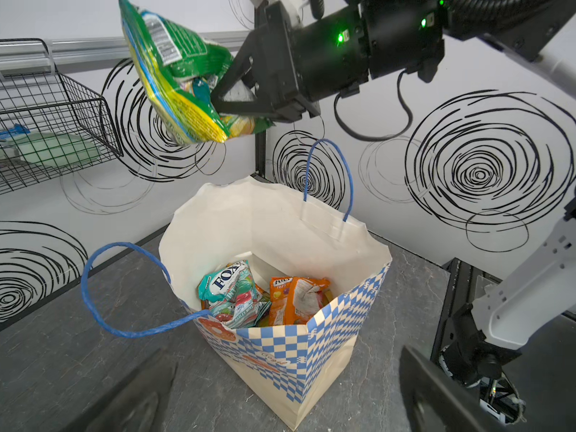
Now determine: the spot at <204, 87> or the spot at <252, 230>, which is farther from the camera? spot at <252, 230>
Quick one: depth of the paper bag @ <280, 359>? In inches, please. Number only. 10.0
Do you think the spot at <403, 30> or the spot at <28, 212> is closer to the camera? spot at <403, 30>
When you look at this picture and think about how far things are from the camera, which would you say is nearer, the spot at <425, 405> or the spot at <285, 337>? spot at <425, 405>
Depth estimate for the spot at <340, 66>, please. In inches, please. Number only. 7.9
